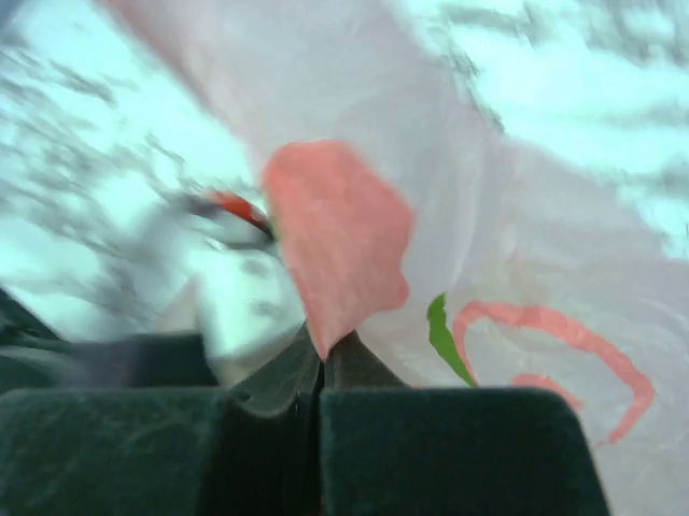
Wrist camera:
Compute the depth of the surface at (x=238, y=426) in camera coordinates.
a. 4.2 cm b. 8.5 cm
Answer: a
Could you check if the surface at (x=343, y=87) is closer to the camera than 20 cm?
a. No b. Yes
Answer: a
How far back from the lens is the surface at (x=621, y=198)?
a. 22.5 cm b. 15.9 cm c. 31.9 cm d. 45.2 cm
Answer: c
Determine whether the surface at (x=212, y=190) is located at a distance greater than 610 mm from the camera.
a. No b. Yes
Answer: a
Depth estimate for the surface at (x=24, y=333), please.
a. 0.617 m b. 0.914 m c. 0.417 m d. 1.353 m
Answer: c
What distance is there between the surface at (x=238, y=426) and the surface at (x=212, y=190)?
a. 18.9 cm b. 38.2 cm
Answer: b
